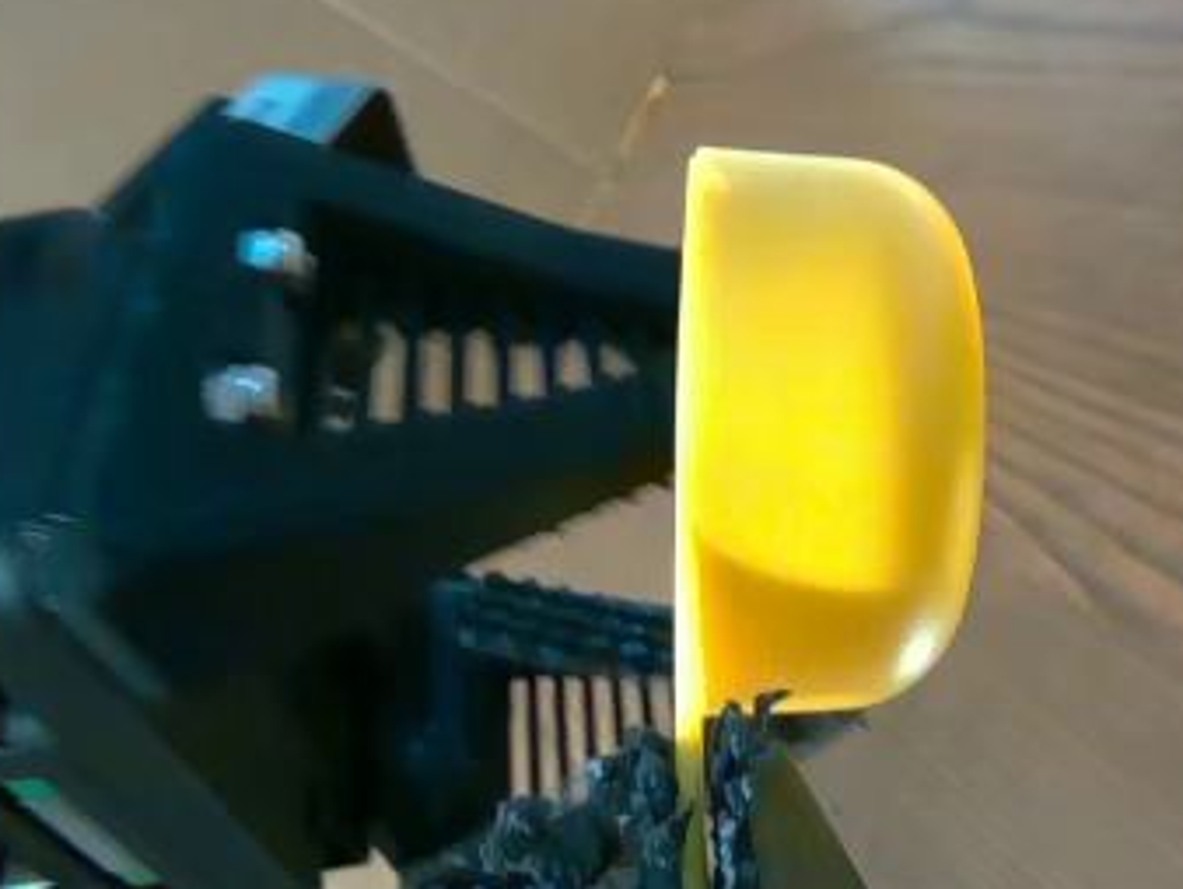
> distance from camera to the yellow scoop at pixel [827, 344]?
10.6 centimetres from the camera.
